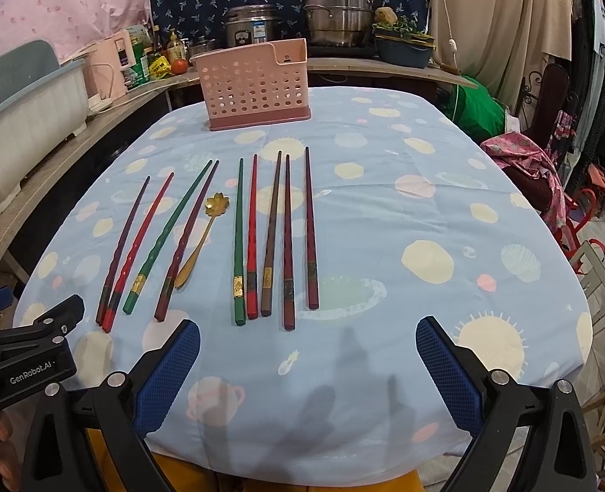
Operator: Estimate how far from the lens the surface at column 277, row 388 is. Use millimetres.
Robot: 151
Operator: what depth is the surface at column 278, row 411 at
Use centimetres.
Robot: 14.0
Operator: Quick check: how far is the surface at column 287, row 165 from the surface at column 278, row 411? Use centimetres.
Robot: 26.9
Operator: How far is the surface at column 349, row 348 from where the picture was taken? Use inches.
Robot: 6.5
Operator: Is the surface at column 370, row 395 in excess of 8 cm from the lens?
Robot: yep
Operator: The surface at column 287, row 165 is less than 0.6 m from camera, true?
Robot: yep
